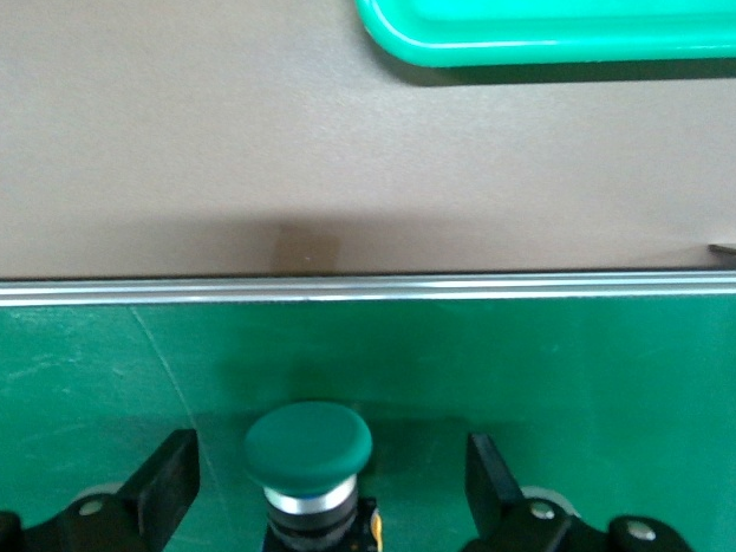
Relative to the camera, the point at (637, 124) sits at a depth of 19.9 cm.
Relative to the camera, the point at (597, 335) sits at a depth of 14.5 cm.
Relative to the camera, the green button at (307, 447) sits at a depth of 13.7 cm.
